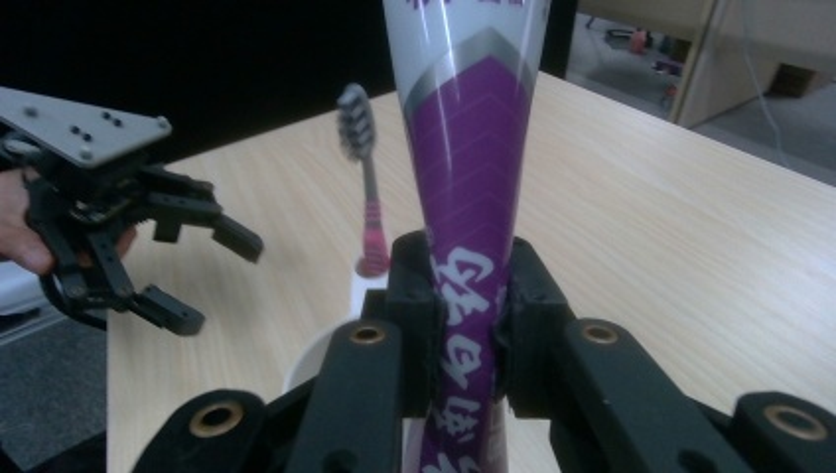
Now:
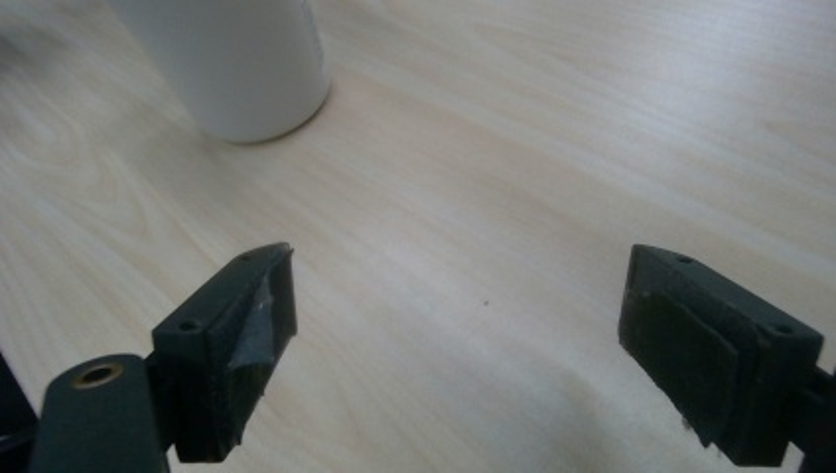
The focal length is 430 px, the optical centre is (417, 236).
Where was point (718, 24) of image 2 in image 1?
out of view
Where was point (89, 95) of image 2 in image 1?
[256, 373]
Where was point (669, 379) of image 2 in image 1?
on the gripper
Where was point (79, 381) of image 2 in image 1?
on the gripper
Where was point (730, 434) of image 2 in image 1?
on the gripper
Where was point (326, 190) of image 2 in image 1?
out of view
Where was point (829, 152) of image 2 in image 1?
out of view
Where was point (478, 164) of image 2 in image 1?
out of view
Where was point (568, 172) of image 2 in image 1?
out of view
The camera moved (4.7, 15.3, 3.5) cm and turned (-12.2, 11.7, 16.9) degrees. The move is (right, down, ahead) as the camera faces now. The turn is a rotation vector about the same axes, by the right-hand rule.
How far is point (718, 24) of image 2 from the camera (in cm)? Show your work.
In image 1: out of view, so can't triangulate
Depth by eye ≈ 21.2 cm
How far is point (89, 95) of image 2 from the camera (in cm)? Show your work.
In image 1: (256, 373)
Lens distortion: small
With the camera's turn undone = (256, 373) rotated by (12.2, -11.7, -16.9) degrees = (197, 341)
Disparity in y = 341 - 95 = 246 px
Pixels from centre = 341 - 236 = 105 px
Depth = (focal length · move down - pixels from centre · move ahead) / disparity = (430 · 15.3 - 105 · 3.5) / 246 = (6579 - 367.5) / 246 = 6211.5 / 246 = 25.2 cm
